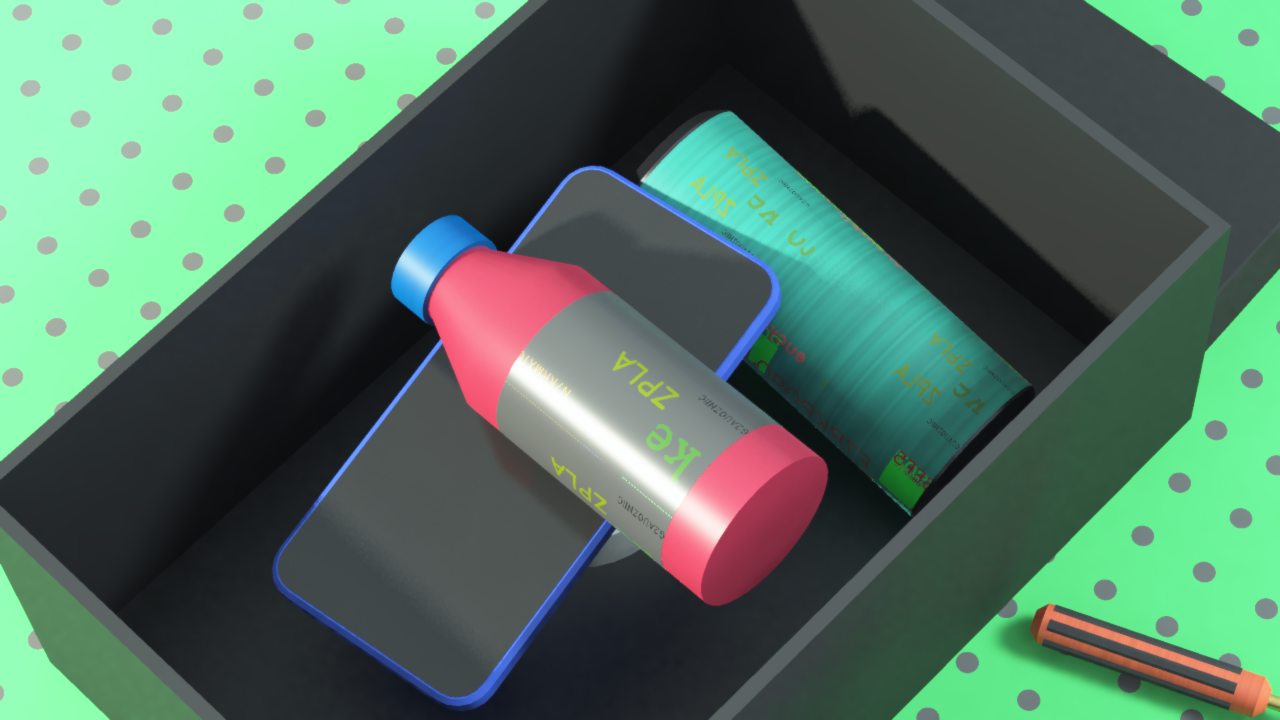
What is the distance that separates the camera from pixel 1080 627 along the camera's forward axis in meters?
1.04

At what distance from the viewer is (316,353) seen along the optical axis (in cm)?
105.5

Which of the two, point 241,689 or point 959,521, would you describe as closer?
point 959,521

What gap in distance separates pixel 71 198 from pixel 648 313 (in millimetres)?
228

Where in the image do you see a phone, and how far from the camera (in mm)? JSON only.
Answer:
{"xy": [469, 505], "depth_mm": 1002}

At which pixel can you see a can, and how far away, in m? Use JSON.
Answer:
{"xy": [842, 316], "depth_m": 1.023}

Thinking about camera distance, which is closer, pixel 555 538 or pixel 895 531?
pixel 555 538

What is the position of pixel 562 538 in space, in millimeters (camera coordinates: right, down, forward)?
(-22, 51, 994)

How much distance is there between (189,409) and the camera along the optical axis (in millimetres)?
1015

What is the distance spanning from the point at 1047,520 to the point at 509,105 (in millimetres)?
203

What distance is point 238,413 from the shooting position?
3.416 feet

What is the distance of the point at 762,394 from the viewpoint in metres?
1.09

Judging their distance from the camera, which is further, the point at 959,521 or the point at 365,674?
the point at 365,674

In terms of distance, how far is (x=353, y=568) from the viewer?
3.280ft

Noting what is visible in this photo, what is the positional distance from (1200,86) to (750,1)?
0.473ft

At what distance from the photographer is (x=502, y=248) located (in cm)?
110.8

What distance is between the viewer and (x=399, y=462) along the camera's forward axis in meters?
1.01

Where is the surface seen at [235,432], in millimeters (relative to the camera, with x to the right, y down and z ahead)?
(-122, 22, 1048)

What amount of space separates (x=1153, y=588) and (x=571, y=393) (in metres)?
0.21
